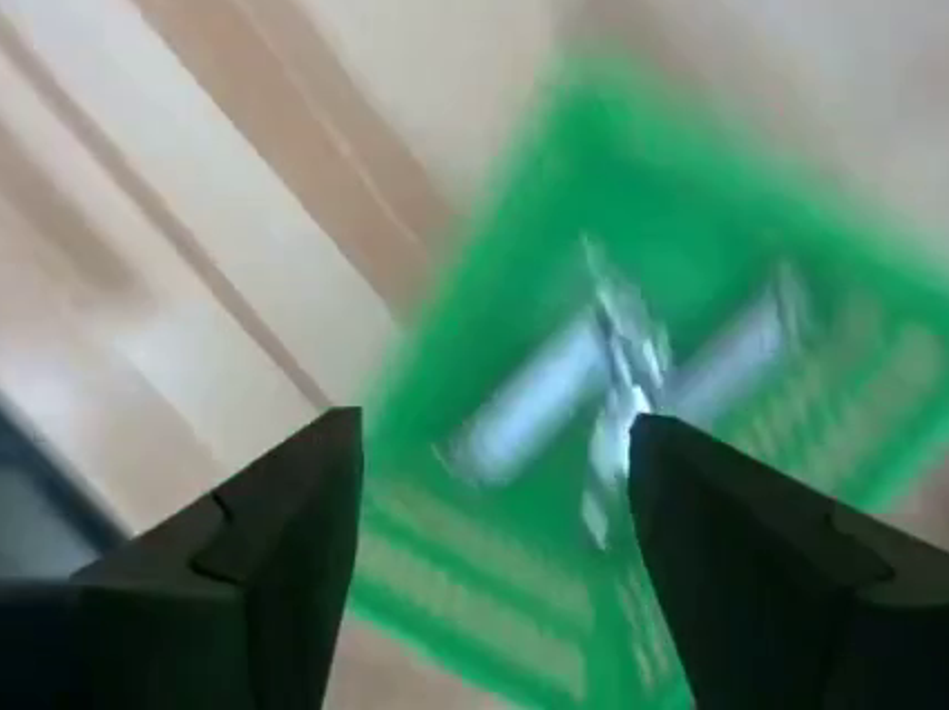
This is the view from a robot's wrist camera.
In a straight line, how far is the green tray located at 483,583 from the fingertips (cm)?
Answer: 15.6
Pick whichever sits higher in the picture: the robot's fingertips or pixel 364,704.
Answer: the robot's fingertips
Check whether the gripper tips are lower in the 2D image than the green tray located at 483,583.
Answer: no
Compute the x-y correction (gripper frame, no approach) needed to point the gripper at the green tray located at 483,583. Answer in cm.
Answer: right by 0.9, down by 11.7
